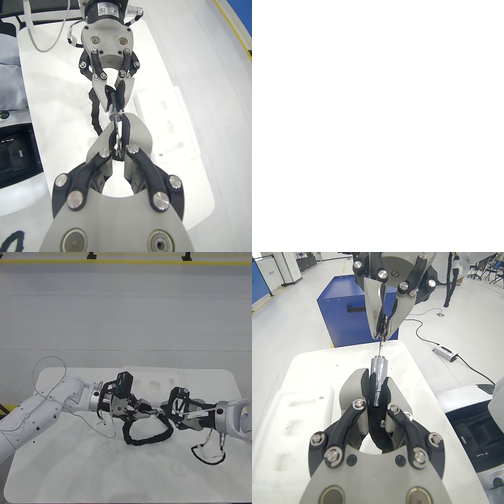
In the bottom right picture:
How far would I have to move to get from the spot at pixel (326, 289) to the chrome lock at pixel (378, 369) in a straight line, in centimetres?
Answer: 81.1 cm
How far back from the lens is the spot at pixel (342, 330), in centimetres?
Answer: 63.3 cm
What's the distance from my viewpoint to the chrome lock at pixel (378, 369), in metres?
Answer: 0.120 m
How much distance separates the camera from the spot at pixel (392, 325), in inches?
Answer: 4.5 in
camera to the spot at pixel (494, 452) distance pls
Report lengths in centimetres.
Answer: 52.8 cm
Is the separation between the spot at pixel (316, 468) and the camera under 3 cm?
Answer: no
